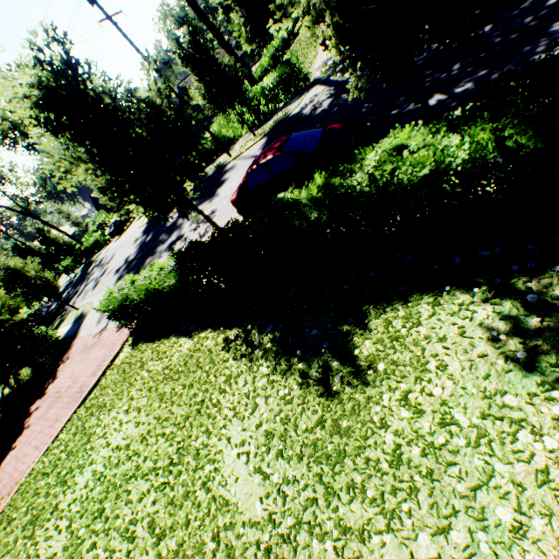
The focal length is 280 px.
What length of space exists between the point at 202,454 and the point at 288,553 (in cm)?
219

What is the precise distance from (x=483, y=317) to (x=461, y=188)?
1774 millimetres

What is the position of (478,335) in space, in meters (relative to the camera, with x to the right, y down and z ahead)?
(2.42, 0.69, 3.40)

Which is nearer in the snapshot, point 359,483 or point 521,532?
point 521,532

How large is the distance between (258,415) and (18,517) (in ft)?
25.2

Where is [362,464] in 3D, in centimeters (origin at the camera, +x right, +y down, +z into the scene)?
(93, 208, 315)

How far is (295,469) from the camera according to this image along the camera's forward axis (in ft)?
11.5

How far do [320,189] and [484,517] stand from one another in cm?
473

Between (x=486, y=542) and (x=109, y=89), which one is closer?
(x=486, y=542)

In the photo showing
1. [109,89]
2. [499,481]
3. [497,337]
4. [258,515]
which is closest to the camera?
[499,481]

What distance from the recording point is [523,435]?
2.54 m

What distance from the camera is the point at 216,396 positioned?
547cm

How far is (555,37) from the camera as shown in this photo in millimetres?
6078

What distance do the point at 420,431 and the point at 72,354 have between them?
18.4 metres

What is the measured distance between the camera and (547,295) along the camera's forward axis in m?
3.25

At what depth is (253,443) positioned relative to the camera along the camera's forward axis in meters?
4.27

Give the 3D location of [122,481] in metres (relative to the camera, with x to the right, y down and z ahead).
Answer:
(-3.07, 3.96, 5.48)

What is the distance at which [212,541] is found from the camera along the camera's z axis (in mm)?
3623

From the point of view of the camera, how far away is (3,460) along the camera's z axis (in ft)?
35.2

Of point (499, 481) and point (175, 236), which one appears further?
point (175, 236)

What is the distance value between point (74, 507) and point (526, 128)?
32.5 feet

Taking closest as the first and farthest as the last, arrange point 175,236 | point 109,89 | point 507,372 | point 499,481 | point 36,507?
point 499,481, point 507,372, point 36,507, point 109,89, point 175,236

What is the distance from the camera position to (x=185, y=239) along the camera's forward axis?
15094 millimetres
